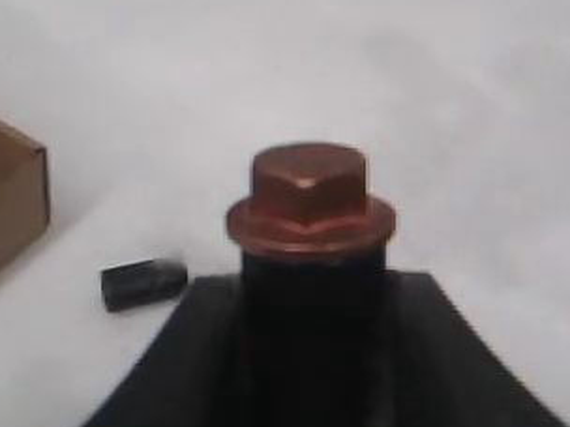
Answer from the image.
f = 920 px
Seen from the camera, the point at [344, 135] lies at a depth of 45.8 centimetres.
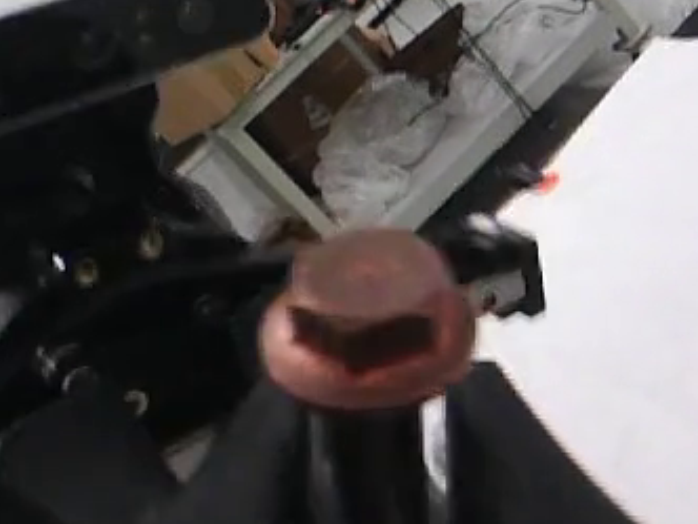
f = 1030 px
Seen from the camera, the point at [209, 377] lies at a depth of 21.3 centimetres.
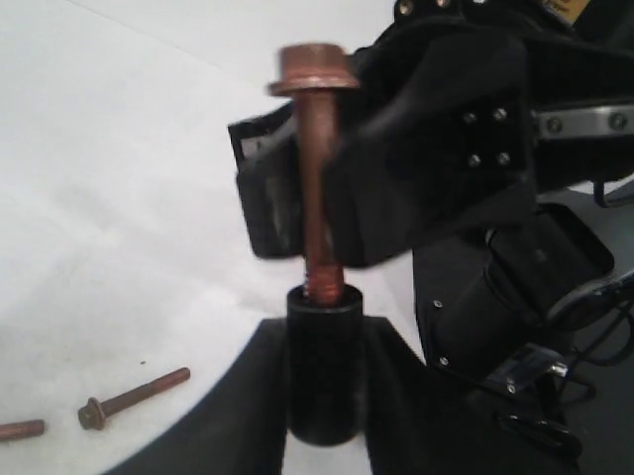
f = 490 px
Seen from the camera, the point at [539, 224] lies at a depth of 38.7 centimetres.
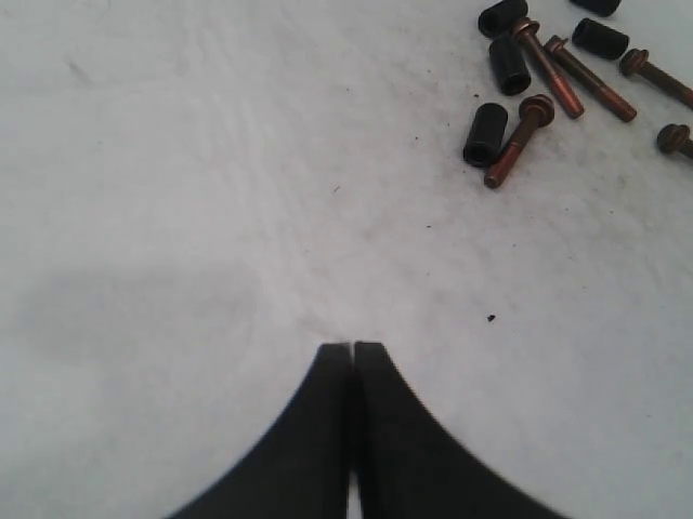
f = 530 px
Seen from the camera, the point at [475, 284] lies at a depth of 23.5 centimetres.
